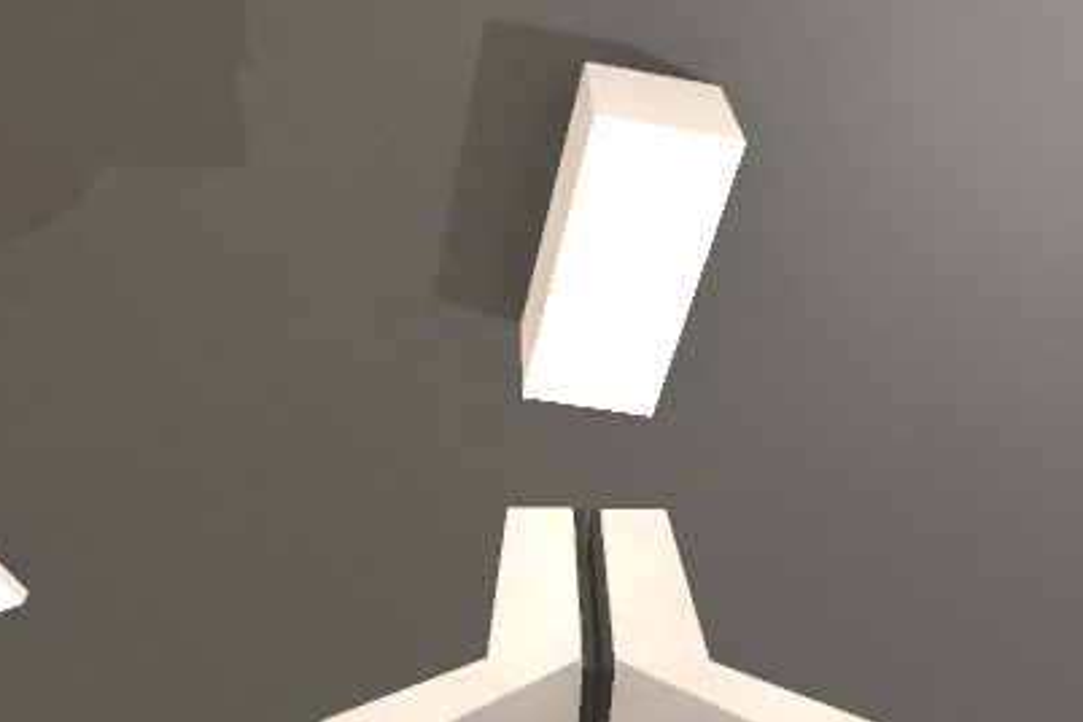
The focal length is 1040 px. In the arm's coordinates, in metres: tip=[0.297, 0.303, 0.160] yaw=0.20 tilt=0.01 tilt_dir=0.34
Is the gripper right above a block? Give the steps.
Block: pixel (626, 235)
Where the gripper would land: (561, 303)
Offset right in the picture ~ 0.011 m
Offset up in the picture ~ 0.014 m
Picture right, in the arm's axes = (cos(yaw), sin(yaw)) = (cos(0.20), sin(0.20)) = (0.980, 0.199)
Picture up, in the arm's axes = (-sin(yaw), cos(yaw)) = (-0.199, 0.980)
Move = offset right * picture right + offset up * picture up = 0.011 * (0.980, 0.199) + 0.014 * (-0.199, 0.980) = (0.008, 0.016) m
New position = tip + move = (0.297, 0.303) + (0.008, 0.016) = (0.305, 0.319) m
Length of the move = sqrt(0.008**2 + 0.016**2) = 0.018 m
Lined up (within 0.02 m)? 0.018 < 0.02, so yes
